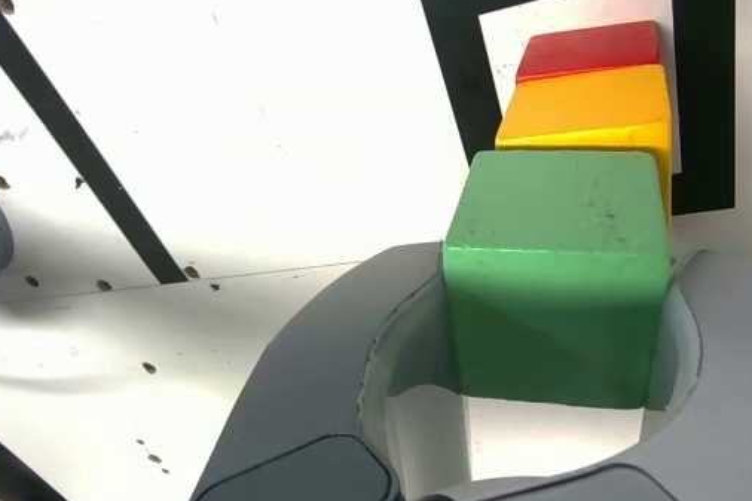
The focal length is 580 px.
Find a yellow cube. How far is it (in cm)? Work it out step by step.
Location: (616, 107)
Opposite edges: (497, 142), (671, 142)
Span in the image = 671 - 497 = 174 px
Physical span ~ 3.8 cm
Depth = focal length * physical span / span in the image = 580 * 3.8 / 174 = 12.7 cm
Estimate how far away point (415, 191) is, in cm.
24.5
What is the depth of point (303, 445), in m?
0.075
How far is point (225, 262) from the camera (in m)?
0.295
